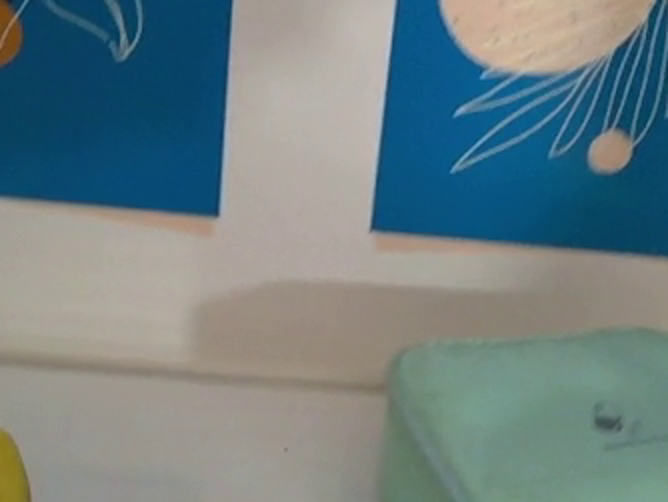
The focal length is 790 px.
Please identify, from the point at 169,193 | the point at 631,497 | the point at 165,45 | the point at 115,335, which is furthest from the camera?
the point at 115,335

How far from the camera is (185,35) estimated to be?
0.60 m

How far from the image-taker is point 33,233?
2.165 feet

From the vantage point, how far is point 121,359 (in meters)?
0.70

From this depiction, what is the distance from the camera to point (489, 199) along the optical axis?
642 millimetres

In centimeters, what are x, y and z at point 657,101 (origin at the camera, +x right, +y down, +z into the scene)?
(26.1, -12.1, 60.9)

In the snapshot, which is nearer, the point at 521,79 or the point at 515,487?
the point at 515,487

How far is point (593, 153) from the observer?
2.053ft

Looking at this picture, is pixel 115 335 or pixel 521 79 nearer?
pixel 521 79

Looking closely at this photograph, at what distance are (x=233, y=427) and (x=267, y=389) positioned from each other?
0.06 meters

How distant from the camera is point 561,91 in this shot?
60.8 cm

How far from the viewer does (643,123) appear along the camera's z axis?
0.62 m

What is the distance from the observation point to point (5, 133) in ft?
2.07

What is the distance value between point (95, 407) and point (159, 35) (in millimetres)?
286

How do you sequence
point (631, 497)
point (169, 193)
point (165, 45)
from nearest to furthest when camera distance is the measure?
point (631, 497) < point (165, 45) < point (169, 193)

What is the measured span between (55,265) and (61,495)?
0.690 feet

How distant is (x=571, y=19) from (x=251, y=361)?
15.36 inches

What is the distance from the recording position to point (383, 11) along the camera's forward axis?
589 mm

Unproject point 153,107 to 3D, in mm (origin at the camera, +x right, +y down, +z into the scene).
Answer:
(-141, -113, 620)

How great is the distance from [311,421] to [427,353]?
133 millimetres

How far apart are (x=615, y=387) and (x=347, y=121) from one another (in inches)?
11.05

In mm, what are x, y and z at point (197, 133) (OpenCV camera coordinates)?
(-108, -94, 627)
